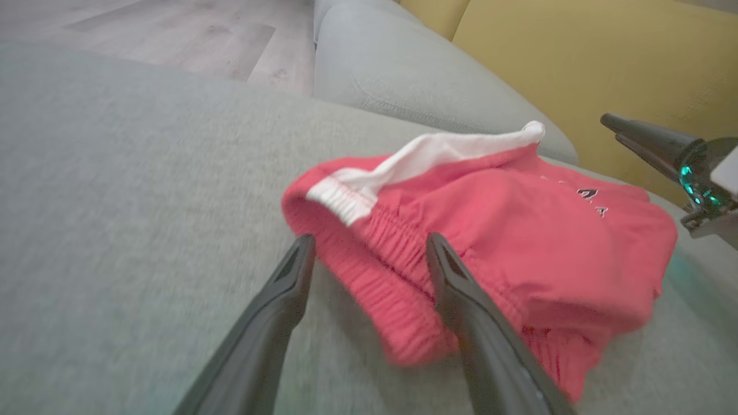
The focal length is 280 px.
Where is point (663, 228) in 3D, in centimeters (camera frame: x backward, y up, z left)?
(-18.1, -0.5, -19.9)

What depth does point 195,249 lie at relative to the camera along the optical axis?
0.377 feet

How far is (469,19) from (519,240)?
1.492 meters

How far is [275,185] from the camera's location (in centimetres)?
15.5

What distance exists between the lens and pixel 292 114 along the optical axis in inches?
8.90

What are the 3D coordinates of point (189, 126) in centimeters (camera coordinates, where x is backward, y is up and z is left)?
(-17.3, 5.9, 11.3)

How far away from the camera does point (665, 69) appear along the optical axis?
0.522 metres

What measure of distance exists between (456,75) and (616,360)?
622 millimetres

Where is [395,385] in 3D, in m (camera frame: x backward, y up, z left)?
(-0.101, -0.060, -0.010)

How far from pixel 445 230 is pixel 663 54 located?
774mm

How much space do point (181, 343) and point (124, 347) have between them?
16mm

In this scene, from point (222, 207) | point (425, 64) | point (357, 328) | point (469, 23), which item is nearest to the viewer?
point (357, 328)

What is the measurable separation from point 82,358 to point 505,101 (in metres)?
0.725

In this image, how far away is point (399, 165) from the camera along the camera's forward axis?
131 millimetres

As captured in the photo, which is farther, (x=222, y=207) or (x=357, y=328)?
(x=222, y=207)

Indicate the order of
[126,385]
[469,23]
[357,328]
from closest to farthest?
[126,385]
[357,328]
[469,23]

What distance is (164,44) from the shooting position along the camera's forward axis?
1.145 meters

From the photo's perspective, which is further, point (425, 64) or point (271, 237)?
point (425, 64)

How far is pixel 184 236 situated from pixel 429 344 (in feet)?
0.350

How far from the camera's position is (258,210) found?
139mm

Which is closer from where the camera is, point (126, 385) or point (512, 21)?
point (126, 385)

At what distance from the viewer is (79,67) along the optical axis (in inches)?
7.62

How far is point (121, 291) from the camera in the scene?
0.095 meters
